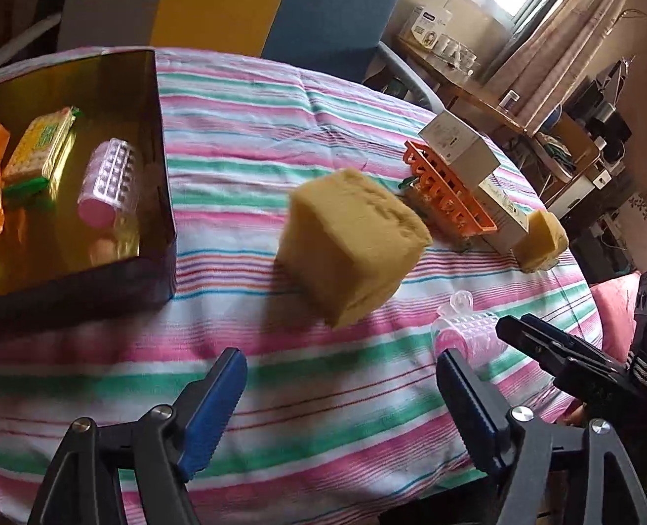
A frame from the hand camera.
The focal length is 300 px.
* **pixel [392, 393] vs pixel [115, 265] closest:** Pixel [115, 265]
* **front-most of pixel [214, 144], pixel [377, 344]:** Pixel [377, 344]
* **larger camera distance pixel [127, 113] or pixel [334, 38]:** Pixel [334, 38]
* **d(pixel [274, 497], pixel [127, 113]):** 33.9cm
